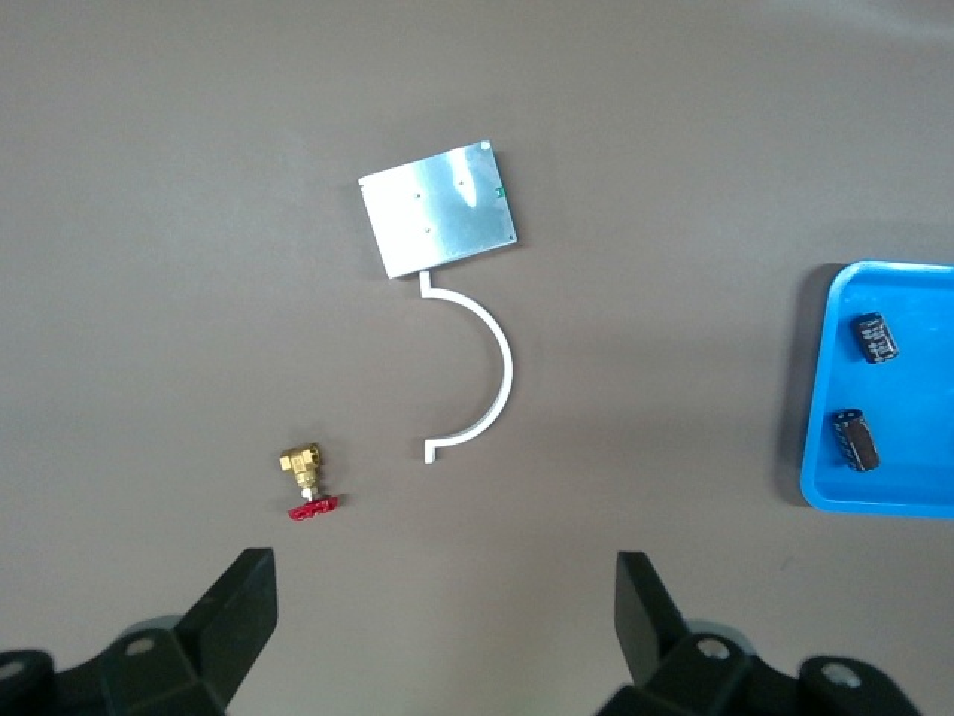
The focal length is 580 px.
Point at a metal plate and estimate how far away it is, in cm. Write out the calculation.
Position in the image: (438, 209)
Opposite edges: (373, 229), (502, 190)
Span in the image = sqrt((502 - 373)**2 + (229 - 190)**2) = 135 px
Actual span ~ 12.9 cm
Distance from the camera = focal length * actual span / span in the image = 580 * 12.9 / 135 = 55.4 cm
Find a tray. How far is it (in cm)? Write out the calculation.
Position in the image: (902, 394)
Opposite edges: (877, 261), (877, 512)
Span in the image = 512 - 261 = 251 px
Actual span ~ 26.2 cm
Distance from the camera = focal length * actual span / span in the image = 580 * 26.2 / 251 = 60.5 cm
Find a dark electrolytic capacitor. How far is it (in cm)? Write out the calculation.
Position in the image: (856, 440)
Opposite edges: (844, 411), (866, 469)
Span in the image = sqrt((866 - 844)**2 + (469 - 411)**2) = 62 px
Actual span ~ 6.6 cm
Distance from the camera = focal length * actual span / span in the image = 580 * 6.6 / 62 = 61.7 cm
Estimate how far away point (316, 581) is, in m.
0.646
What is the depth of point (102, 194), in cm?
58.2
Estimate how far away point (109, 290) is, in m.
0.596
